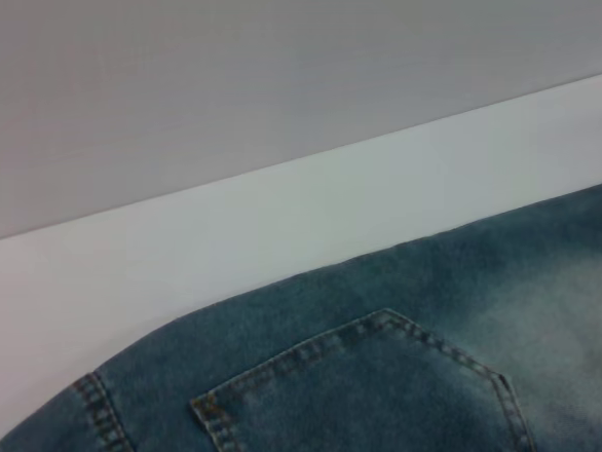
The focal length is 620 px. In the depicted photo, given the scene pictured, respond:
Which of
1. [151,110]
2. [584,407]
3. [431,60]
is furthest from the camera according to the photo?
[431,60]

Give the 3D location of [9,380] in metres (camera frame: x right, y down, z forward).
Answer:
(-0.131, 0.070, 0.282)

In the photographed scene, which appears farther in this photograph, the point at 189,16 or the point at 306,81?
the point at 306,81

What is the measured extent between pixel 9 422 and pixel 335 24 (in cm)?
25.9

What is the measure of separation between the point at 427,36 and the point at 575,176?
0.425 ft

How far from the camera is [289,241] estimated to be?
0.35 m

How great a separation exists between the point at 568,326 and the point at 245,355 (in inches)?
6.28

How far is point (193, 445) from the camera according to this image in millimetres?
254

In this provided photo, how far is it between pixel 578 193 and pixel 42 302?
0.31 meters

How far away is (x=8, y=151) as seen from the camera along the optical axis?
31.2cm

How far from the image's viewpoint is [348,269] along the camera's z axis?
0.33 meters

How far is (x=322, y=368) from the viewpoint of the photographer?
0.29 metres

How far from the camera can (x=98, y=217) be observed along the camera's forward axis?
0.36 meters

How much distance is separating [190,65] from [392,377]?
18.7 cm

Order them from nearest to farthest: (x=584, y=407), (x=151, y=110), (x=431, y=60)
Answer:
1. (x=584, y=407)
2. (x=151, y=110)
3. (x=431, y=60)

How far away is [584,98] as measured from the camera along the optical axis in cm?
47.9

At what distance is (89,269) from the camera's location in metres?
0.33

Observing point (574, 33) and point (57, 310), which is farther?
point (574, 33)

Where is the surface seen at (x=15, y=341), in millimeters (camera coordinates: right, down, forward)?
(-135, 55, 297)

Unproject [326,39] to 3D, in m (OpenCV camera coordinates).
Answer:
(0.014, -0.106, 0.357)

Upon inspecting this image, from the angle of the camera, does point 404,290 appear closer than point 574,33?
Yes

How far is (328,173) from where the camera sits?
400 millimetres

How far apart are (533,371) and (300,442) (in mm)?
114
